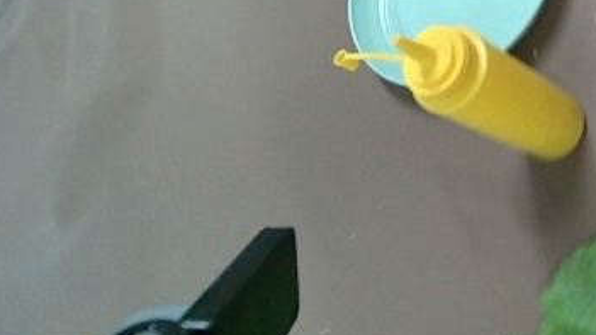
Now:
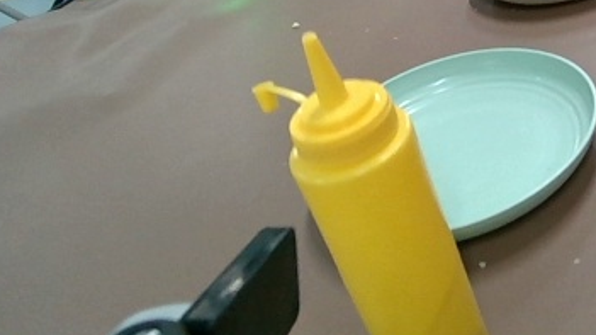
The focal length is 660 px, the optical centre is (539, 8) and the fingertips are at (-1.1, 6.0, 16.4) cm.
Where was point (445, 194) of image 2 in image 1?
[474, 19]
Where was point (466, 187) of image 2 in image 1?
[483, 6]
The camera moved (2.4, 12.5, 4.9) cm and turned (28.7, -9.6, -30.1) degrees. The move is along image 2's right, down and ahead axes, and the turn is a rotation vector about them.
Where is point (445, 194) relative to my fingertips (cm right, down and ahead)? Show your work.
In image 1: (474, 19)
Lens distortion: small
Corrected for the turn = (474, 19) rotated by (-28.7, 9.6, 30.1) degrees = (490, 356)
Shift in y = 356 − 194 = 162 px
Pixels from centre = 356 − 8 = 348 px
Depth = (focal length × move down − pixels from centre × move ahead) / shift = (660 × 12.5 − 348 × 4.9) / 162 = (8250 − 1705.2) / 162 = 6544.8 / 162 = 40.4 cm
Right of the camera = (x − centre x) × depth / focal length = (445 − 539) × 40.4 / 660 = -5.8 cm
Down from the camera = (y − centre y) × depth / focal length = (194 − 8) × 40.4 / 660 = 11.4 cm
Offset = (right, down, depth) − fingertips = (-5.8, 11.4, 40.4) − (-1.1, 6.0, 16.4) = (-4.7, 5.4, 24.0) cm
Is that point where the fingertips would close? no
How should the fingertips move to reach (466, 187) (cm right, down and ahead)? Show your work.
In image 1: (483, 6)
Lens distortion: small
Corrected for the turn = (483, 6) rotated by (-28.7, 9.6, 30.1) degrees = (506, 347)
Shift in y = 347 − 187 = 160 px
Pixels from centre = 347 − 8 = 339 px
Depth = (focal length × move down − pixels from centre × move ahead) / shift = (660 × 12.5 − 339 × 4.9) / 160 = (8250 − 1661.1) / 160 = 6588.9 / 160 = 41.2 cm
Right of the camera = (x − centre x) × depth / focal length = (466 − 539) × 41.2 / 660 = -4.6 cm
Down from the camera = (y − centre y) × depth / focal length = (187 − 8) × 41.2 / 660 = 11.2 cm
Offset = (right, down, depth) − fingertips = (-4.6, 11.2, 41.2) − (-1.1, 6.0, 16.4) = (-3.5, 5.2, 24.8) cm
Is that point where the fingertips would close? no
